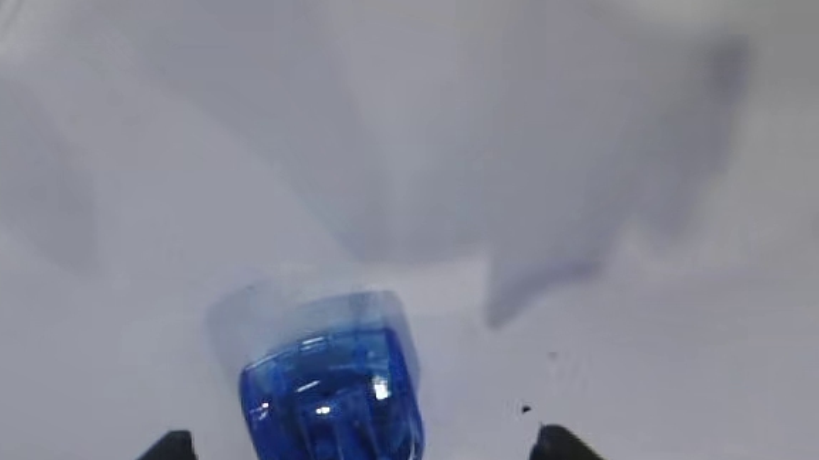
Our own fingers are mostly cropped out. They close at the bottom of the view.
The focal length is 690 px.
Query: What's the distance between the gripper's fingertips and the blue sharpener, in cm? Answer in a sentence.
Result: That's about 3.0cm.
